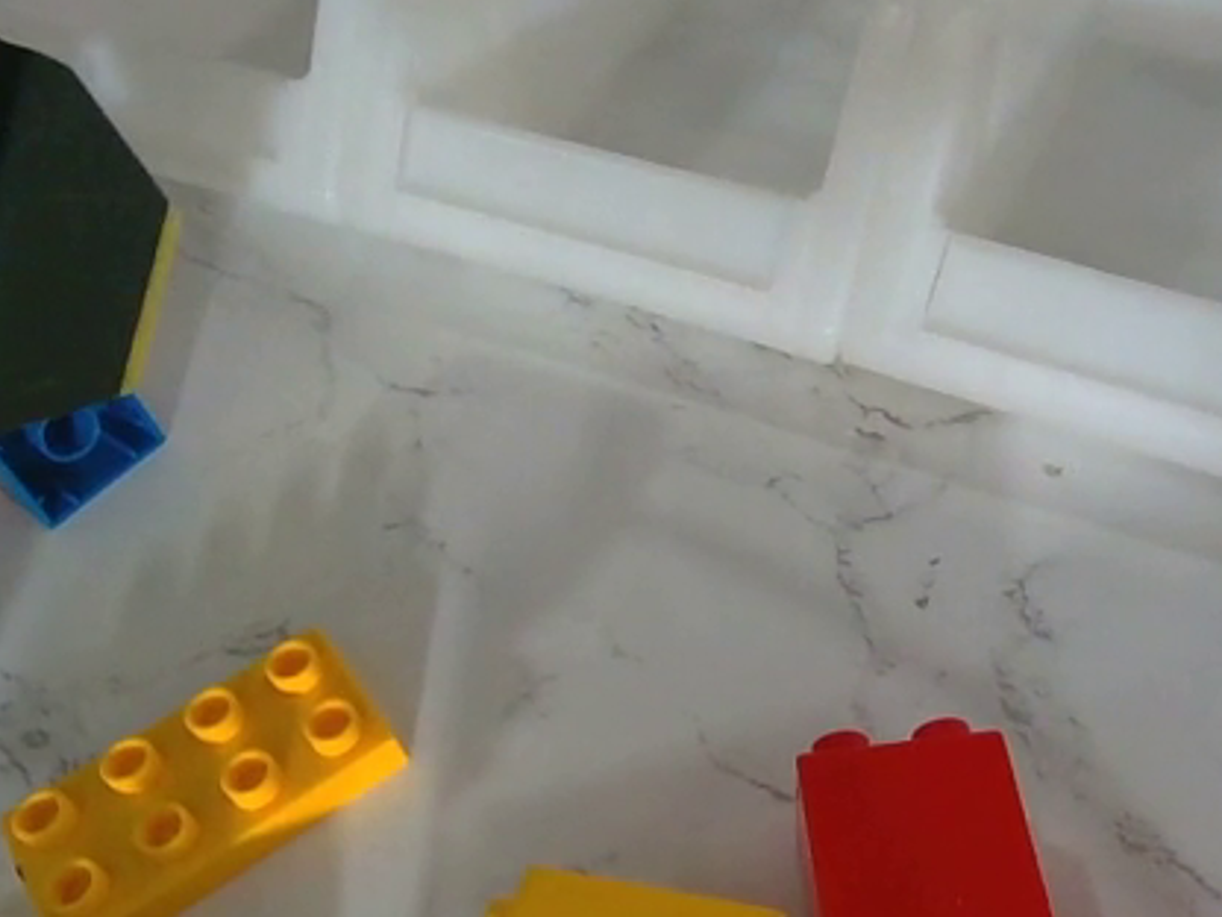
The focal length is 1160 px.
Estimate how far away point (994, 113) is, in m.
0.24
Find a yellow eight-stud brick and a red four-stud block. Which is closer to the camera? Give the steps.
Yellow eight-stud brick: at (207, 777), depth ~ 20.2 cm
Red four-stud block: at (926, 877), depth ~ 16.2 cm
Depths: 16.2 < 20.2
Closer to the camera: red four-stud block
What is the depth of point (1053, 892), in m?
0.19
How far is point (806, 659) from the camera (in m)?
0.22
